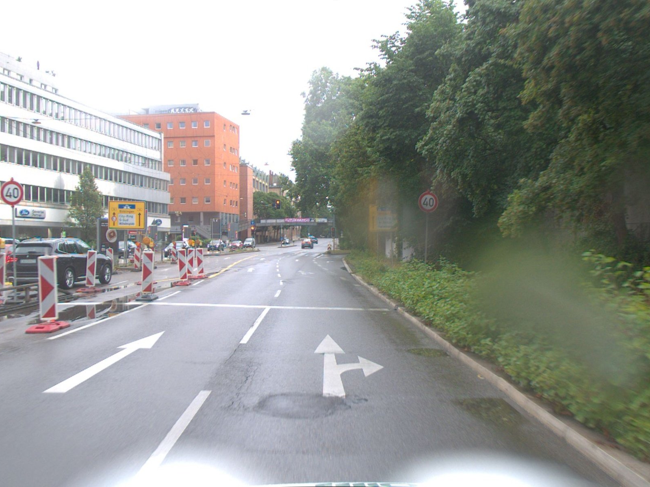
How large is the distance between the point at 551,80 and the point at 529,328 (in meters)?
3.77

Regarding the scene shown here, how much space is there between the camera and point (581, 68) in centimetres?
1014

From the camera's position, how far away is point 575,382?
547 centimetres

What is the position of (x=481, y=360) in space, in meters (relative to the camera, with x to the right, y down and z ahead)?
(2.04, 1.46, 8.55)

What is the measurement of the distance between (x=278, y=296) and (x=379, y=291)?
153 inches

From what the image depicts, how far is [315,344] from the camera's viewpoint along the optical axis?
10.5 m

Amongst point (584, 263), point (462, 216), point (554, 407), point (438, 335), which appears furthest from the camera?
point (462, 216)

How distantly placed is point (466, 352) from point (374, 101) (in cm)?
1697

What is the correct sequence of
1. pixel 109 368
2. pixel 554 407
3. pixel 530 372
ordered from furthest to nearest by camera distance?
pixel 109 368 → pixel 530 372 → pixel 554 407

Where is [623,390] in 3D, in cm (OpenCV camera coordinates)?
(232, 108, 507)

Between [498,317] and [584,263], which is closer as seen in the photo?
[498,317]

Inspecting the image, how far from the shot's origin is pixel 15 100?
72.9 m

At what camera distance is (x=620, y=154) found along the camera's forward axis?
9050 millimetres

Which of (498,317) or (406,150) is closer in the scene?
(498,317)

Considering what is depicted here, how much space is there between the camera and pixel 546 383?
19.4ft

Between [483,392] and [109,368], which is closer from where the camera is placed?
[109,368]

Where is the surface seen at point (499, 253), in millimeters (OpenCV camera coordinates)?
(7015, 392, 26317)

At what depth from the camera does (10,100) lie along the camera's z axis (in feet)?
236

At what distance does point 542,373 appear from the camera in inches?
242

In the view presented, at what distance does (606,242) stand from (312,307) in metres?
7.91

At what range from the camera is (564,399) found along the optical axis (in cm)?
604

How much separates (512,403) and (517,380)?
0.92ft

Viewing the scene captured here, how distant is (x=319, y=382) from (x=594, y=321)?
300cm
